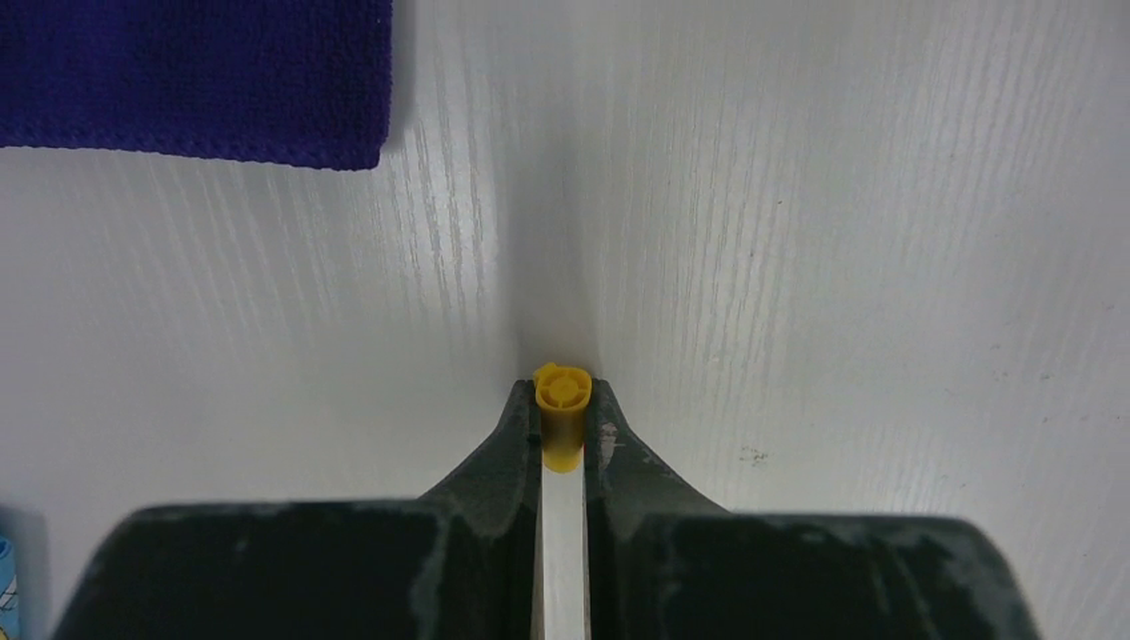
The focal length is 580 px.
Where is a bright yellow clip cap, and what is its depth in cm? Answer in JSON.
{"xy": [563, 383], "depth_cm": 13.4}
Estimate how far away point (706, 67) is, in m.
0.12
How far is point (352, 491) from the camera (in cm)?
16.6
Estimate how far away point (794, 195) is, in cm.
12.9
